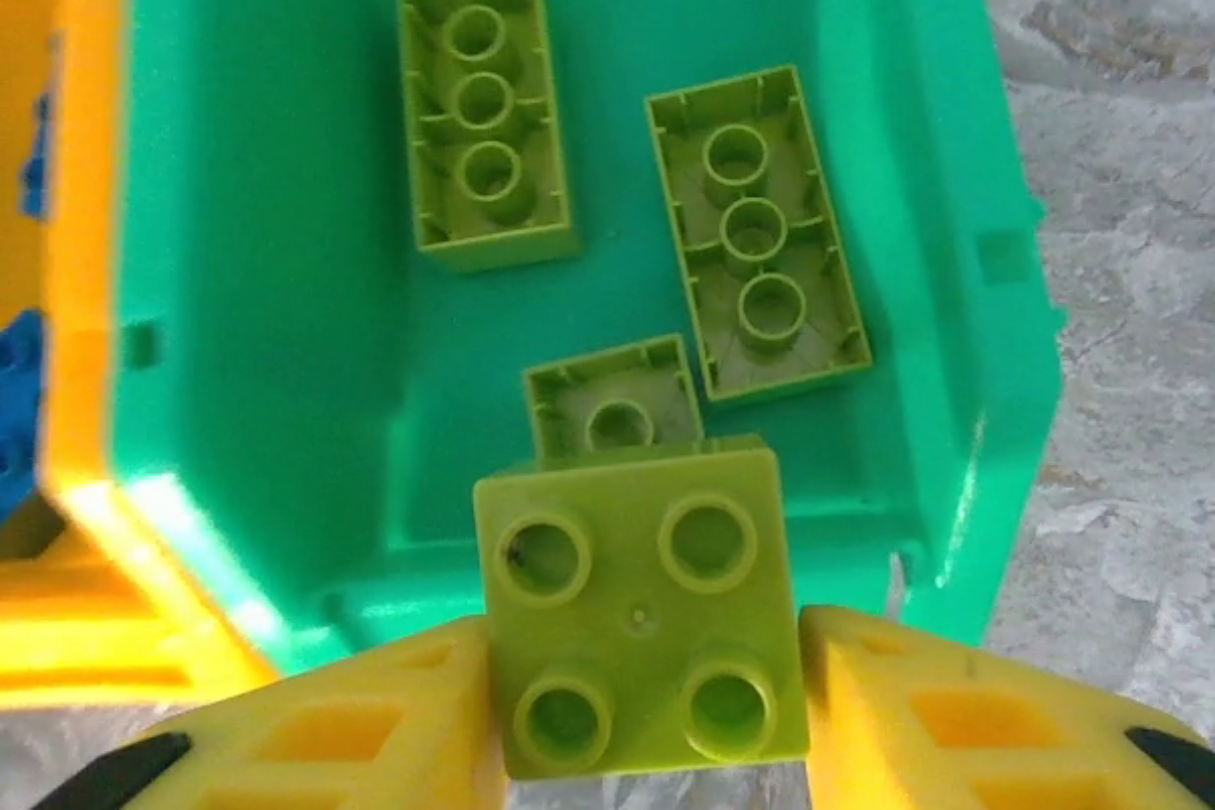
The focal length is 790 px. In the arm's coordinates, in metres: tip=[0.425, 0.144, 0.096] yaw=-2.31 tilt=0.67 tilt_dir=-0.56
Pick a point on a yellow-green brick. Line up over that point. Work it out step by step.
Yellow-green brick: pixel (635, 613)
Where the gripper would land: (656, 649)
Error right in the image ≈ 0.000 m
Error up in the image ≈ 0.006 m
Image right, in the arm's axes = (cos(yaw), sin(yaw)) = (cos(-2.31), sin(-2.31)) = (-0.674, -0.739)
Image up, in the arm's axes = (-sin(yaw), cos(yaw)) = (0.739, -0.674)
Move = error right · image right + error up · image up = 0.000 · (-0.674, -0.739) + 0.006 · (0.739, -0.674) = (0.004, -0.004) m
Target = tip + move = (0.425, 0.144) + (0.004, -0.004) = (0.429, 0.140) m
Length of the move = √(0.004² + (-0.004)²) = 0.006 m
Lined up to begin with (within 0.02 m)? 0.006 < 0.02, so yes
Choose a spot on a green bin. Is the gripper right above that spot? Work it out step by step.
Green bin: pixel (948, 268)
Where the gripper would land: (656, 649)
Error right in the image ≈ 0.038 m
Error up in the image ≈ 0.046 m
Image right, in the arm's axes = (cos(yaw), sin(yaw)) = (cos(-2.31), sin(-2.31)) = (-0.674, -0.739)
Image up, in the arm's axes = (-sin(yaw), cos(yaw)) = (0.739, -0.674)
Move = error right · image right + error up · image up = 0.038 · (-0.674, -0.739) + 0.046 · (0.739, -0.674) = (0.008, -0.059) m
Target = tip + move = (0.425, 0.144) + (0.008, -0.059) = (0.433, 0.085) m
Length of the move = √(0.008² + (-0.059)²) = 0.060 m
Lined up (within 0.02 m)? 0.060 ≥ 0.02, so no
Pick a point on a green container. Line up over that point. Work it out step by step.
Green container: pixel (935, 168)
Where the gripper would land: (656, 649)
Error right in the image ≈ 0.037 m
Error up in the image ≈ 0.058 m
Image right, in the arm's axes = (cos(yaw), sin(yaw)) = (cos(-2.31), sin(-2.31)) = (-0.674, -0.739)
Image up, in the arm's axes = (-sin(yaw), cos(yaw)) = (0.739, -0.674)
Move = error right · image right + error up · image up = 0.037 · (-0.674, -0.739) + 0.058 · (0.739, -0.674) = (0.018, -0.066) m
Target = tip + move = (0.425, 0.144) + (0.018, -0.066) = (0.443, 0.078) m
Length of the move = √(0.018² + (-0.066)²) = 0.068 m
Lined up to begin with (within 0.02 m)? 0.068 ≥ 0.02, so no
